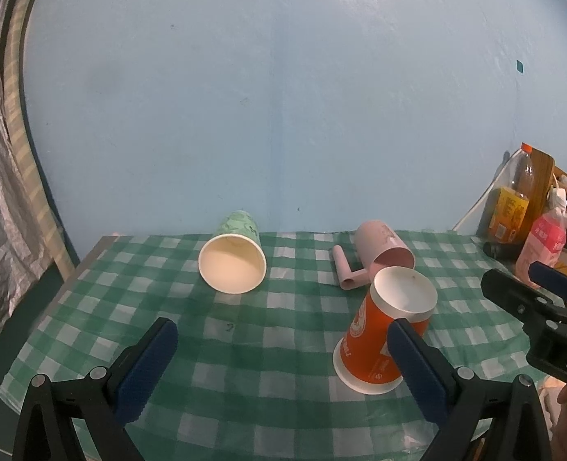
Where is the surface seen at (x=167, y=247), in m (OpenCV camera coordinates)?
(-0.203, 0.028, 0.406)

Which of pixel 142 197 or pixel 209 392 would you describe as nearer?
pixel 209 392

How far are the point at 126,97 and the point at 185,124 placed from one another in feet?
0.420

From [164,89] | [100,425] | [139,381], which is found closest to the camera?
[100,425]

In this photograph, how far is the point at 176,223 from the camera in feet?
1.460

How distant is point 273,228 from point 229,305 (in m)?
0.197

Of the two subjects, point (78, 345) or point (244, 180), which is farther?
point (244, 180)

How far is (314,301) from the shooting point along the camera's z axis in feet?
1.035

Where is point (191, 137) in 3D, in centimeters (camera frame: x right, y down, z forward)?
(-14.9, -15.5, 37.6)

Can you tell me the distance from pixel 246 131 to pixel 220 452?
41.6cm

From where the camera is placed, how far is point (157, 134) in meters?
0.365

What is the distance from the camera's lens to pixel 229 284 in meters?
0.327

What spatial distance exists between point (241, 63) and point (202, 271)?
313 millimetres

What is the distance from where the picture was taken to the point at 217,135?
14.89 inches

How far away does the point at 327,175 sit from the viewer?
1.395 ft

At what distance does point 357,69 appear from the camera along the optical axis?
33.6cm

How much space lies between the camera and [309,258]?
400 millimetres

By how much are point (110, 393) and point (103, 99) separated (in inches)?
18.65

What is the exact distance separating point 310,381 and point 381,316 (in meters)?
0.103

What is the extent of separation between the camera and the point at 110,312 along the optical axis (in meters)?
0.264

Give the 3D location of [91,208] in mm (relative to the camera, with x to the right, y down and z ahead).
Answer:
(-399, -53, 412)

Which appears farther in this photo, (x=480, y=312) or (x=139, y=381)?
(x=480, y=312)

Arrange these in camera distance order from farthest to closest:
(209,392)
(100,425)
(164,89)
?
1. (164,89)
2. (209,392)
3. (100,425)
